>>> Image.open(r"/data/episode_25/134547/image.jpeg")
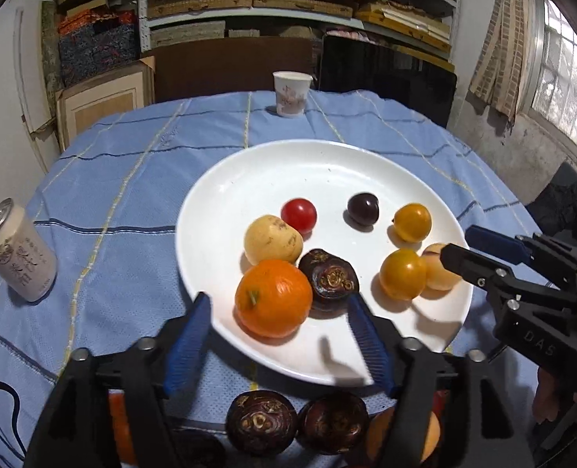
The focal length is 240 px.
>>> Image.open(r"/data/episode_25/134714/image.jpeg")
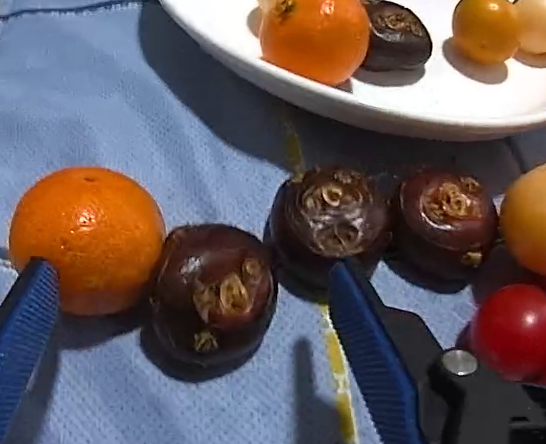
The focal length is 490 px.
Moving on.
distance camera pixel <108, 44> ~22.3cm
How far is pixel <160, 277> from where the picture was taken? ~13.1cm
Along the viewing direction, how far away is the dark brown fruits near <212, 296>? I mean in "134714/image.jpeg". ~12.8cm
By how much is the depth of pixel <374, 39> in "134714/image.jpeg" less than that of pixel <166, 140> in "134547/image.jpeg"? 13.7cm
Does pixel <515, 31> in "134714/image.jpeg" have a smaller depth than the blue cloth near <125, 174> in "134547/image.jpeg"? yes
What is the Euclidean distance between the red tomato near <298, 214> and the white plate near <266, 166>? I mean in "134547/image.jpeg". ~9.1cm
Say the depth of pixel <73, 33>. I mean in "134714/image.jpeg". ~22.7cm
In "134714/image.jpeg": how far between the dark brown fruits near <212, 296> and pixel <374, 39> ~13.5cm
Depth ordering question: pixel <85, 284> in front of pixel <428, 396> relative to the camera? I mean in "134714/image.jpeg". no
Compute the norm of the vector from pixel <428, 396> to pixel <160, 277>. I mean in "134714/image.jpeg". ~8.0cm
